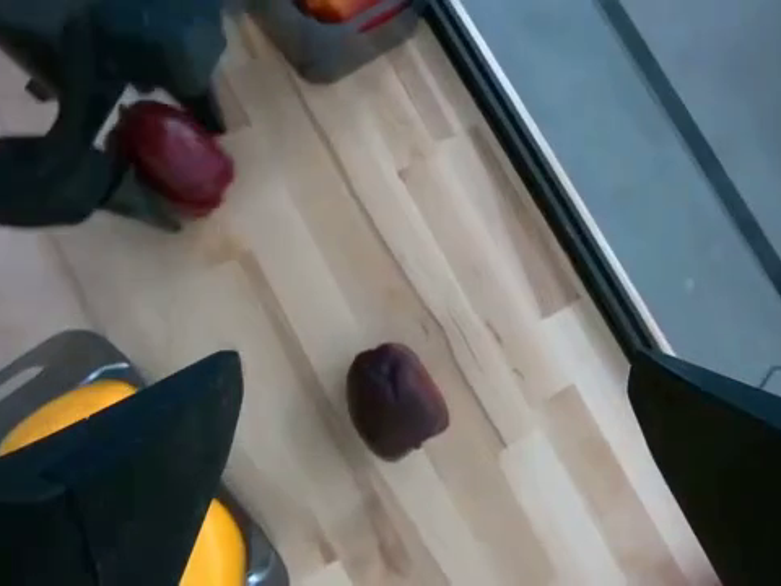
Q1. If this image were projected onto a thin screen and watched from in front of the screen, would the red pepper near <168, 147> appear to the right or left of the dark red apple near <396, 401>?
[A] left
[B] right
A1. [A]

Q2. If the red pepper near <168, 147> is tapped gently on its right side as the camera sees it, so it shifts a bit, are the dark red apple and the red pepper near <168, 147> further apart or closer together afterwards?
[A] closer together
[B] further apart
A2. [B]

